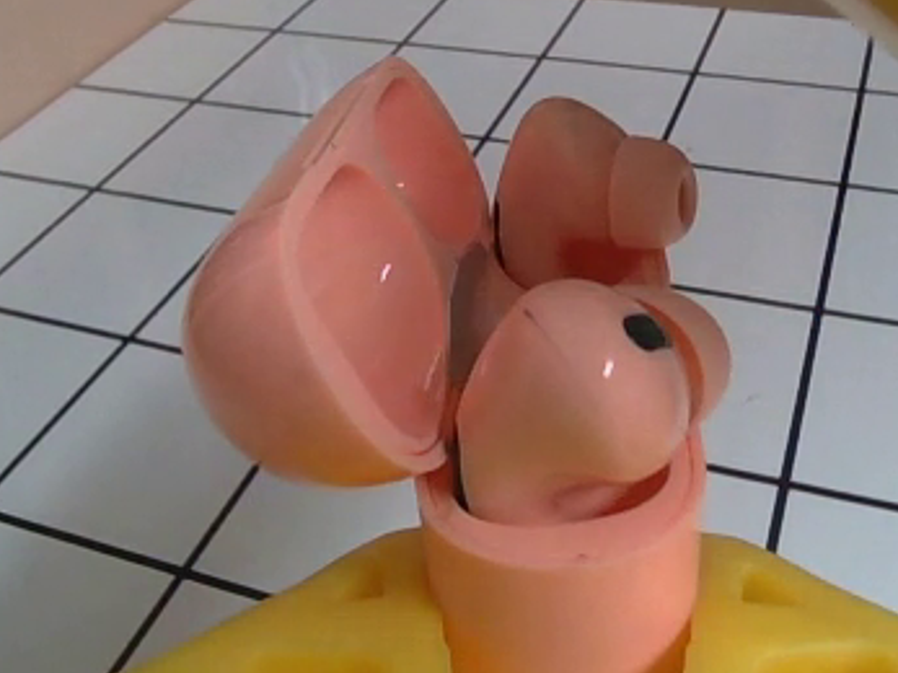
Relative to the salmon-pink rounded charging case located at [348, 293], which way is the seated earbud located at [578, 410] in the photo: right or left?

right

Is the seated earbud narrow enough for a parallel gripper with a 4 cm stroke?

Yes

